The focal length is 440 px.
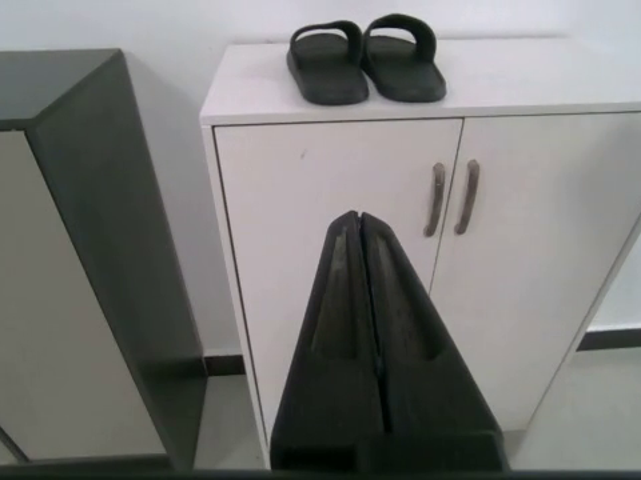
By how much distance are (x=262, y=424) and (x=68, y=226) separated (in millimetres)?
545

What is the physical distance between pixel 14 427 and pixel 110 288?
36.2 centimetres

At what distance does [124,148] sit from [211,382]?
1.984 ft

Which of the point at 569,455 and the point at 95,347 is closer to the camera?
the point at 95,347

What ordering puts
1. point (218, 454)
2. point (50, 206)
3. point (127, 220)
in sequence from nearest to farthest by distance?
point (50, 206) < point (127, 220) < point (218, 454)

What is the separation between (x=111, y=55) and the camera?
566 millimetres

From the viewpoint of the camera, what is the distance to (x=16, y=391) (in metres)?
0.624

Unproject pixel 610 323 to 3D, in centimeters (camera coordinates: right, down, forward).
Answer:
(75.2, 21.6, 111.2)

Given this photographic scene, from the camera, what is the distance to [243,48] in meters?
0.571

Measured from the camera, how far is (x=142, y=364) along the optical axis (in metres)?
0.625

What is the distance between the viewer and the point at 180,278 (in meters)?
0.824

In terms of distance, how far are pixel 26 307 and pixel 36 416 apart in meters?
0.259

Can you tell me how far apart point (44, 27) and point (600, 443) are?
1255mm

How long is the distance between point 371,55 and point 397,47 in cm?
4.5

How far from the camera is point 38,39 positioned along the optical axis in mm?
585

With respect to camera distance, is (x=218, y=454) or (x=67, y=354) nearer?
(x=67, y=354)

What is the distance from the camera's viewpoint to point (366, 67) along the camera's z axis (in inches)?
19.49

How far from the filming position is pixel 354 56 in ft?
1.628

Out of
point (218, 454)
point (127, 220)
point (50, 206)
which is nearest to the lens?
point (50, 206)

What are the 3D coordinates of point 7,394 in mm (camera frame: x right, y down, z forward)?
(-452, 223, 626)

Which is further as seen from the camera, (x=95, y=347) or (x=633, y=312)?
(x=633, y=312)

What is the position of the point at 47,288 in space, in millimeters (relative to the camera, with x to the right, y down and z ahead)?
(-311, 56, 496)

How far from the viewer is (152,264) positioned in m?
0.682
